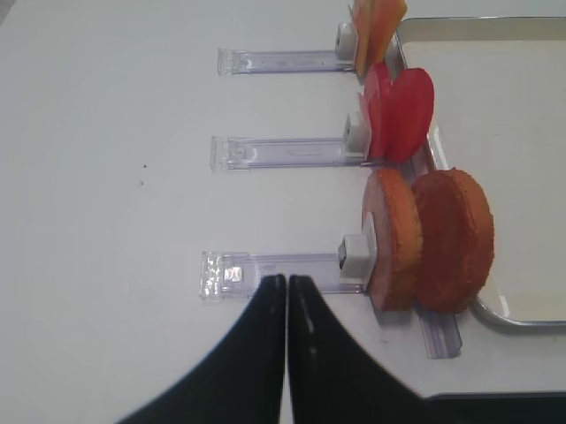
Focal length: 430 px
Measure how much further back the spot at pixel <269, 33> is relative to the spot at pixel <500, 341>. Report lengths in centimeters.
21.6 centimetres.
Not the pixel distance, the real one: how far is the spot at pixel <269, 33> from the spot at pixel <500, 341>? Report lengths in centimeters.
40.9 centimetres.
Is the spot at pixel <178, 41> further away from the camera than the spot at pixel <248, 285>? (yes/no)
Yes.
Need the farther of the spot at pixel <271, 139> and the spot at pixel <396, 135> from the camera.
The spot at pixel <271, 139>.
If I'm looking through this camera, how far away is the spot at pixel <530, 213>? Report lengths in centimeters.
37.9 centimetres.
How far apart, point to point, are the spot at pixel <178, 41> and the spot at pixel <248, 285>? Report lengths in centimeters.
32.6 centimetres.
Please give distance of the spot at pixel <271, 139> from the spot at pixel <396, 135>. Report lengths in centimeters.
12.6 centimetres.
